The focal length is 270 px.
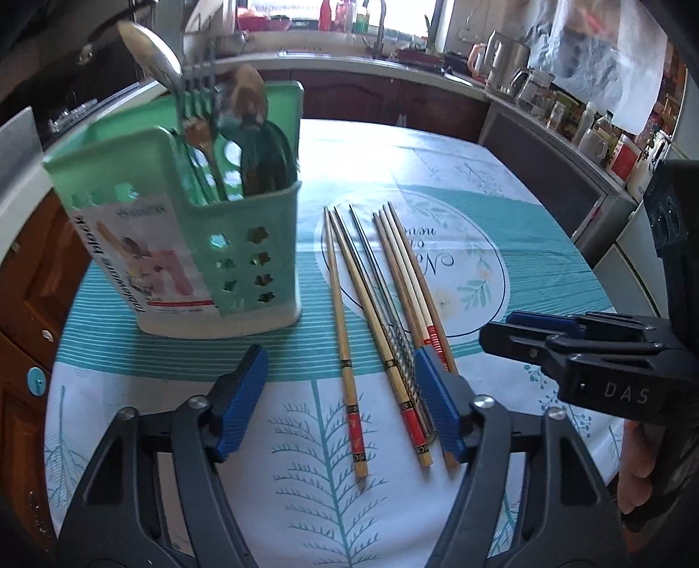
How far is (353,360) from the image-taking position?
0.172 metres

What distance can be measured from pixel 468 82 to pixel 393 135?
3.031 feet

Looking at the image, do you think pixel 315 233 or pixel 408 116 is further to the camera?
pixel 408 116

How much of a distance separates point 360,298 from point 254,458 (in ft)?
0.443

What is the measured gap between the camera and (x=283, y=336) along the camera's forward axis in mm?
178

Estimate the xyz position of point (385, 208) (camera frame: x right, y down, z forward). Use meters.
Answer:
(0.045, -0.073, 0.280)

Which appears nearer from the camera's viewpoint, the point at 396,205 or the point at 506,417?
the point at 506,417

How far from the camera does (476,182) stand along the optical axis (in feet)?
1.199

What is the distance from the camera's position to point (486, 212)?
0.313 meters

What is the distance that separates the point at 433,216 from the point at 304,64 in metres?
0.792

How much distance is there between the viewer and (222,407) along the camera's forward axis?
0.074m

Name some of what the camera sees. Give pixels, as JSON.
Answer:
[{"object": "fork", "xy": [205, 131]}, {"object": "green plastic utensil holder", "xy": [245, 262]}]

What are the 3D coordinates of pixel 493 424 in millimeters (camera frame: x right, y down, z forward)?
(44, 43, 61)

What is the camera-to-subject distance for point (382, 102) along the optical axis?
854mm

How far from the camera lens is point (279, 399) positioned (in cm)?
15.1

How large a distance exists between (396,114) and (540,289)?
922 millimetres

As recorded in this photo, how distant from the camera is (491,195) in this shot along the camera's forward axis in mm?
349

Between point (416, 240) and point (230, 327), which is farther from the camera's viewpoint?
point (416, 240)
